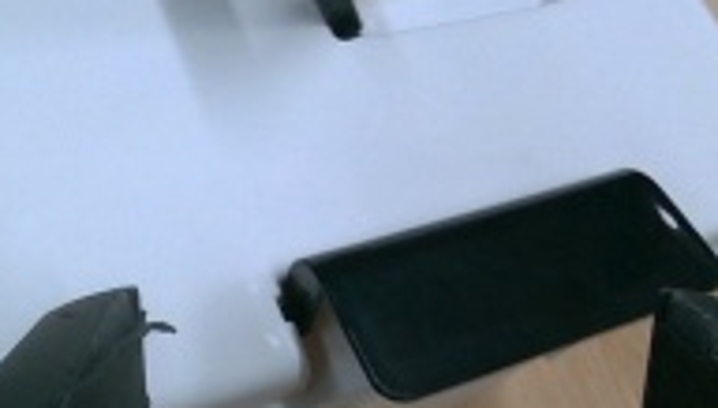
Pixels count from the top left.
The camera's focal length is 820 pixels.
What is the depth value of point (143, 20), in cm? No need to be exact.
16 cm.
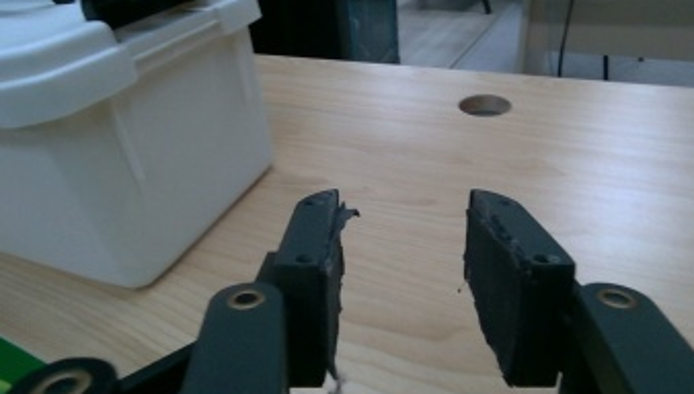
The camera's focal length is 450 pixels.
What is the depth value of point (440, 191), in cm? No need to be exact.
32 cm.
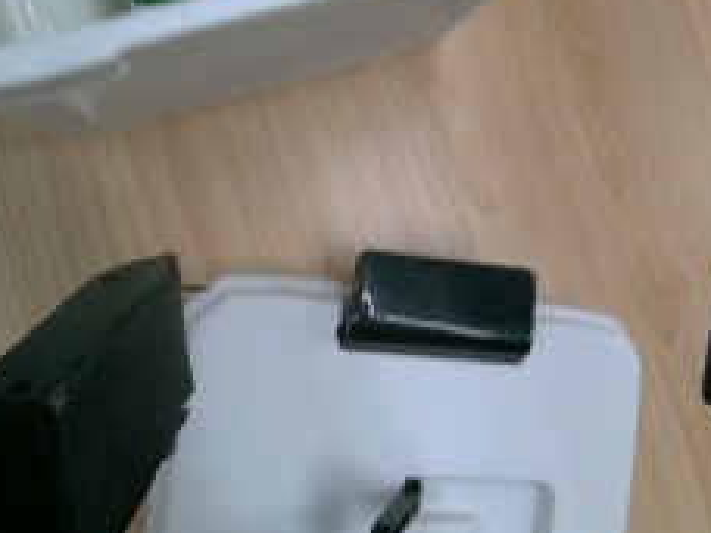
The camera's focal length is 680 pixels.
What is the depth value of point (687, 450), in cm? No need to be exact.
29 cm.
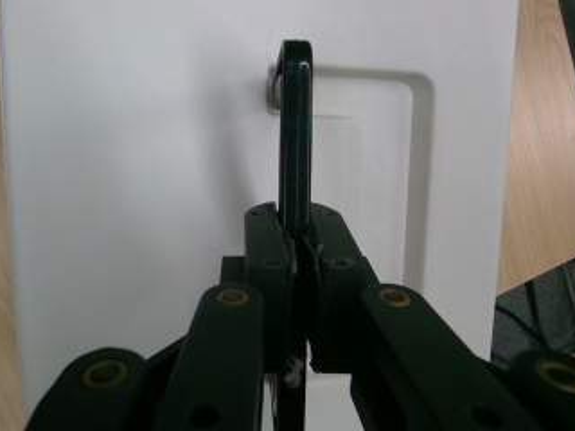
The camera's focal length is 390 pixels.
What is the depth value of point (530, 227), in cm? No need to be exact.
35 cm.
